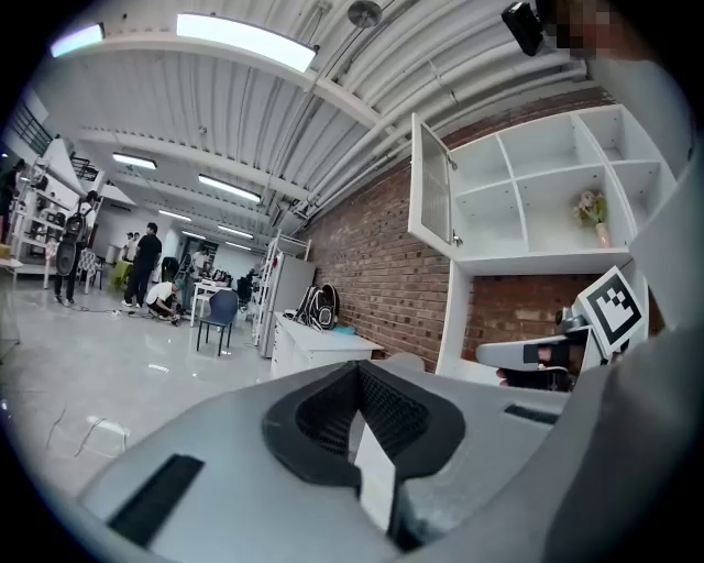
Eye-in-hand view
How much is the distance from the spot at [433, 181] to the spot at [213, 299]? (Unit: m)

My estimate is 2.81m.

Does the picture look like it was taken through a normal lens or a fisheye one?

A fisheye lens

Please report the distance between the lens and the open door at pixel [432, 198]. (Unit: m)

0.55m, roughly.

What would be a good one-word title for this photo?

Workshop

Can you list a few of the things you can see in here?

Shelves, flowers, a chair, people, ceiling lights

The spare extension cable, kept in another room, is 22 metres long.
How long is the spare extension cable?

22 metres

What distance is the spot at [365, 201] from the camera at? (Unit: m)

Looks like 1.90m.

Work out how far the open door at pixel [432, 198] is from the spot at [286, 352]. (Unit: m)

roughly 1.51m

